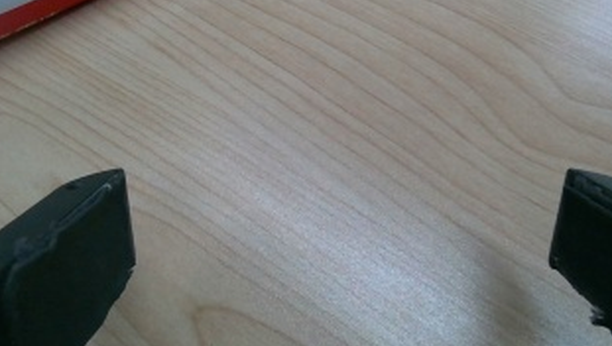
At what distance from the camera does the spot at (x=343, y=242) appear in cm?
11.5

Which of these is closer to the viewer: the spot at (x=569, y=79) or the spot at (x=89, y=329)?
spot at (x=89, y=329)

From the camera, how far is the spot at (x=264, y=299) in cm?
10.9

